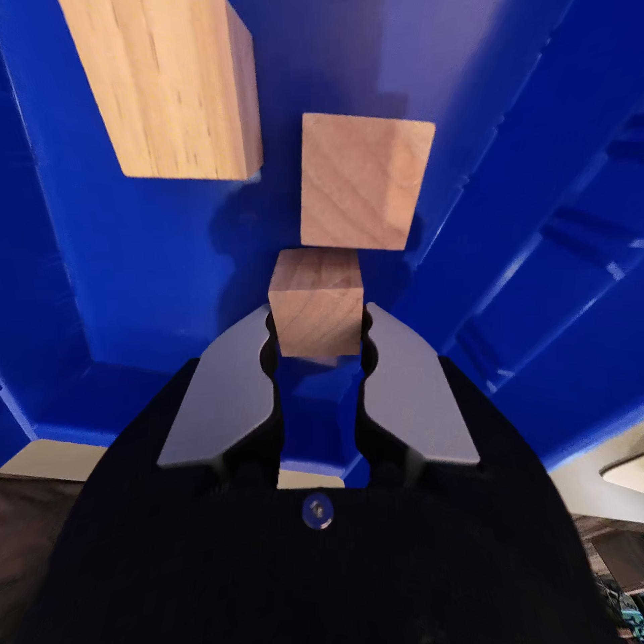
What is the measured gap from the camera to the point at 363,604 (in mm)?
40

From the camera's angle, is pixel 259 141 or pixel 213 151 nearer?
pixel 213 151

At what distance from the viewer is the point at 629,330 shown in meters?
0.064

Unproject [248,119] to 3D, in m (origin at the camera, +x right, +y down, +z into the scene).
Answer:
(-0.024, -0.066, 0.088)

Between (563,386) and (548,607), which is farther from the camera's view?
(563,386)

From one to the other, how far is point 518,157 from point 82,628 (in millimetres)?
160

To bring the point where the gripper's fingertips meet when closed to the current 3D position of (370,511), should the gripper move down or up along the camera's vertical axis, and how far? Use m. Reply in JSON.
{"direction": "down", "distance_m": 0.041}

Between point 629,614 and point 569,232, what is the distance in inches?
230.39

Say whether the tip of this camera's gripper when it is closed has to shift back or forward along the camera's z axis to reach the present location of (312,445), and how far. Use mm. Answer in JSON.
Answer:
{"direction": "forward", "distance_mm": 50}

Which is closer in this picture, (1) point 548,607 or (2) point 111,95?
(1) point 548,607

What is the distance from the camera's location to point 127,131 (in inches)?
3.08

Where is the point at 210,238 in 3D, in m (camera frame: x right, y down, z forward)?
(-0.057, -0.043, 0.138)

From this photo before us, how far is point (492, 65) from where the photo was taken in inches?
3.90

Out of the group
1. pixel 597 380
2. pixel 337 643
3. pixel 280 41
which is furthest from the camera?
pixel 280 41

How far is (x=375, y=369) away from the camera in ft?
0.291

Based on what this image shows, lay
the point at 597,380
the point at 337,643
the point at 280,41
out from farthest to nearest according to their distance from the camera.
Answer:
the point at 280,41, the point at 597,380, the point at 337,643

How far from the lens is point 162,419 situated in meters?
0.072

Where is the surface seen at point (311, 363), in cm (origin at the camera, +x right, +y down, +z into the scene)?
(-0.8, 3.0, 19.6)

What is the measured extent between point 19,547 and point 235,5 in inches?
20.82

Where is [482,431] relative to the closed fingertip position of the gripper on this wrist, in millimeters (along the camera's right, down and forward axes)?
(42, 34, -77)

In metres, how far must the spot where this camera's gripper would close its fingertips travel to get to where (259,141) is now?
0.079

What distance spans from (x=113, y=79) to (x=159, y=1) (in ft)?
0.072

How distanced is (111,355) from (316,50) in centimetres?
20.9

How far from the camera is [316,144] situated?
80 mm

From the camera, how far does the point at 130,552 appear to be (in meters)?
0.045

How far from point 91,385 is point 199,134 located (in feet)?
0.598

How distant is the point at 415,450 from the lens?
6.4 cm
